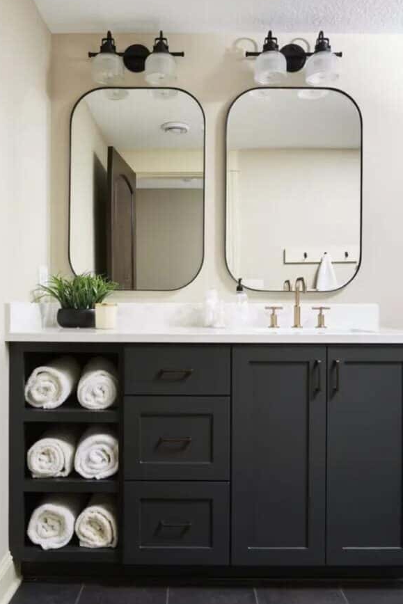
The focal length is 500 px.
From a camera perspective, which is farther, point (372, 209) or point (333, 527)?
point (372, 209)

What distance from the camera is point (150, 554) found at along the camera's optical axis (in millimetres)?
1741

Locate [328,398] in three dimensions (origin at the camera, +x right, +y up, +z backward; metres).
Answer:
(0.45, -0.34, -1.75)

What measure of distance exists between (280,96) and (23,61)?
3.65ft

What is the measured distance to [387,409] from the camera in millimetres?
1757

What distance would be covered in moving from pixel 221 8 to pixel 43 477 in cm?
200

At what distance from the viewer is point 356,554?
1.74m

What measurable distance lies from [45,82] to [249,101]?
0.92m

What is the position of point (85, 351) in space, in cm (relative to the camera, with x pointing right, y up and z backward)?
(-41, -18, -177)

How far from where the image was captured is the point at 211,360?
1752 millimetres

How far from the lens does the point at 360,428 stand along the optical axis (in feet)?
5.76

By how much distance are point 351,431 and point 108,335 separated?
3.05 feet

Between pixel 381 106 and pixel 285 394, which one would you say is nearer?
pixel 285 394

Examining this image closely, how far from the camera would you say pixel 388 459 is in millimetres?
1754

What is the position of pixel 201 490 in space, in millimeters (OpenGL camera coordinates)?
(0, -668, -1749)

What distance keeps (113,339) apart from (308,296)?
0.99 m

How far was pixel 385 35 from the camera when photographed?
2279mm

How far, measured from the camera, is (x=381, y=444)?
5.76ft

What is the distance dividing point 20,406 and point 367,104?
1.99 meters

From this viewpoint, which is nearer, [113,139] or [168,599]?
[168,599]

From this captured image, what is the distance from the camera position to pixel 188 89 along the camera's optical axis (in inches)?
90.8
